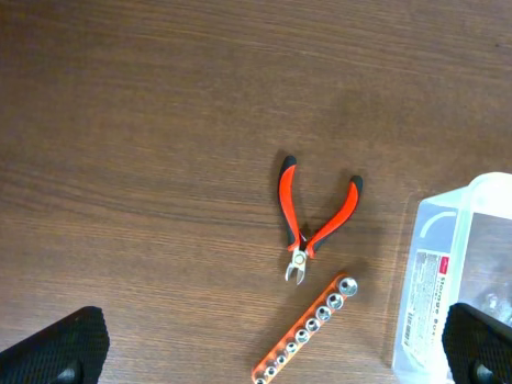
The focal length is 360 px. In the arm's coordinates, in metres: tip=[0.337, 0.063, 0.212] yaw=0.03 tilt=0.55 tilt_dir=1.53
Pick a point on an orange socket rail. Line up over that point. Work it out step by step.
Orange socket rail: pixel (341, 289)
Spot straight below the gripper: (265, 258)
Error right in the picture ≈ 0.065 m
Error up in the picture ≈ -0.025 m
Picture right, in the arm's axes = (cos(yaw), sin(yaw)) = (cos(0.03), sin(0.03)) = (1.000, 0.030)
Picture up, in the arm's axes = (-sin(yaw), cos(yaw)) = (-0.030, 1.000)
Move = error right × picture right + error up × picture up = 0.065 × (1.000, 0.030) + (-0.025) × (-0.030, 1.000) = (0.066, -0.023) m
Goal = tip + move = (0.337, 0.063) + (0.066, -0.023) = (0.403, 0.040) m
Length of the move = √(0.066² + (-0.023)²) = 0.070 m
Lined up already (within 0.02 m)? 0.070 ≥ 0.02, so no
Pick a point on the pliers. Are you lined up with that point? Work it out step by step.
Pliers: pixel (302, 247)
Spot straight below the gripper: (265, 258)
Error right in the picture ≈ 0.032 m
Error up in the picture ≈ 0.011 m
Picture right, in the arm's axes = (cos(yaw), sin(yaw)) = (cos(0.03), sin(0.03)) = (1.000, 0.030)
Picture up, in the arm's axes = (-sin(yaw), cos(yaw)) = (-0.030, 1.000)
Move = error right × picture right + error up × picture up = 0.032 × (1.000, 0.030) + 0.011 × (-0.030, 1.000) = (0.032, 0.012) m
Goal = tip + move = (0.337, 0.063) + (0.032, 0.012) = (0.369, 0.075) m
Length of the move = √(0.032² + 0.012²) = 0.034 m
Lined up (within 0.02 m)? 0.034 ≥ 0.02, so no
